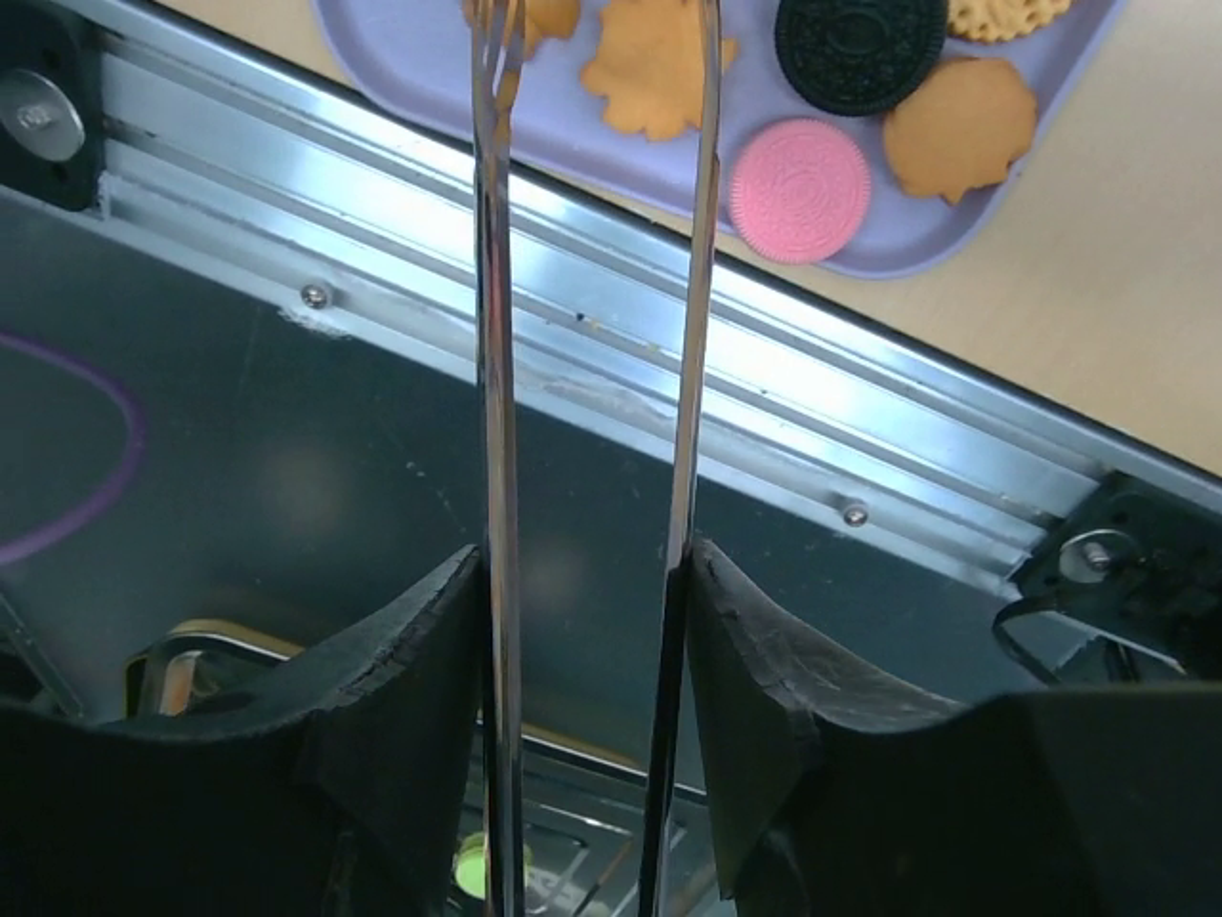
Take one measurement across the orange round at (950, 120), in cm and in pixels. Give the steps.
Actual span ~ 3.9 cm
Edge pixels: (918, 87), (1006, 178)
Apparent span = sqrt((1006 - 918)**2 + (178 - 87)**2) = 127 px
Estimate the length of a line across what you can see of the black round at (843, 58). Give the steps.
Actual span ~ 4.4 cm
Edge pixels: (778, 58), (938, 58)
Apparent span = 938 - 778 = 160 px
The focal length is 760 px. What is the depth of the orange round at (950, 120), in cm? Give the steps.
Distance from the camera = focal length * actual span / apparent span = 760 * 3.9 / 127 = 23.3 cm
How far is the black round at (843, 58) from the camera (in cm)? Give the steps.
Distance from the camera = focal length * actual span / apparent span = 760 * 4.4 / 160 = 20.9 cm
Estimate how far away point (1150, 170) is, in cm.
23.4
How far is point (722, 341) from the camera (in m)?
0.29
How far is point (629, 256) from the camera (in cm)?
27.5
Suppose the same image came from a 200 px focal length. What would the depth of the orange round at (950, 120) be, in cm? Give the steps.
Distance from the camera = focal length * actual span / apparent span = 200 * 3.9 / 127 = 6.1 cm
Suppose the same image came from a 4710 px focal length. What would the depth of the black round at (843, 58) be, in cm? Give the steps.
Distance from the camera = focal length * actual span / apparent span = 4710 * 4.4 / 160 = 129.5 cm
